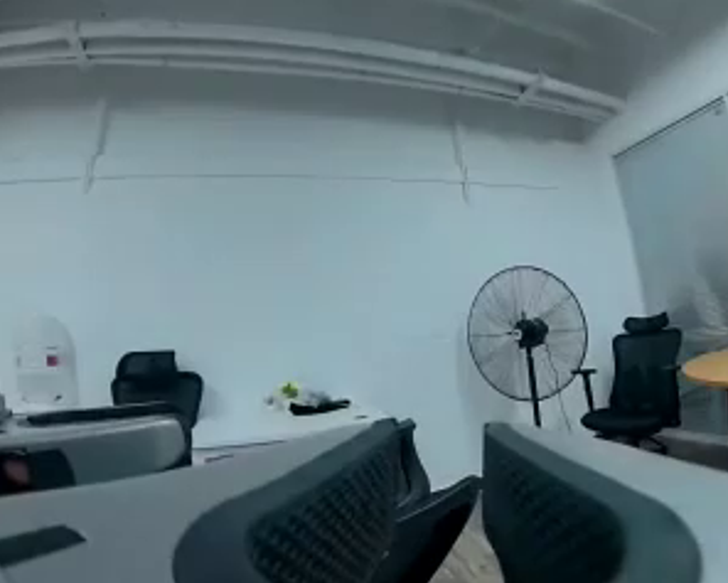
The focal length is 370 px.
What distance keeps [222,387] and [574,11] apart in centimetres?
452.0

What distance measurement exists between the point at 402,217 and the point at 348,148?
70.5cm

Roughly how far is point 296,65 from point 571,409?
140.68 inches

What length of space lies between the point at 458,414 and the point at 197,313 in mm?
1963

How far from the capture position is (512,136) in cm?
322.6

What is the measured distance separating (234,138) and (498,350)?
2.476m

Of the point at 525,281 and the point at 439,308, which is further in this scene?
the point at 439,308

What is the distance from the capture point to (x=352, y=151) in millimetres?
2843

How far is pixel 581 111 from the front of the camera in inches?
114.10

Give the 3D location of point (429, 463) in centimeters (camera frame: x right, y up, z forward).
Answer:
(44.3, -126.6, 262.0)

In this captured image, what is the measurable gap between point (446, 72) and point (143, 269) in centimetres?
259.6

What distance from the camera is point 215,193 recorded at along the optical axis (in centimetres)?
257.1

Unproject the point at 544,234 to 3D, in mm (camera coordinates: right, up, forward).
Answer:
(1647, 497, 3118)

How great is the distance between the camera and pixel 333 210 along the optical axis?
2.733 m

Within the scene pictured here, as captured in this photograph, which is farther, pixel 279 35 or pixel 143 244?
pixel 143 244

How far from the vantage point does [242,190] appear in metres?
2.613

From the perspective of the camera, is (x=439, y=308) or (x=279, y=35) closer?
(x=279, y=35)

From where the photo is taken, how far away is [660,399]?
2.135 meters

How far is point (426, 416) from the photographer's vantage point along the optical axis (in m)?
2.659

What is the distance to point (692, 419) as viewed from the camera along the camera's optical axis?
248.6 cm

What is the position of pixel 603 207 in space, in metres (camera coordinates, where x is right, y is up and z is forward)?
(2.439, 0.819, 3.247)
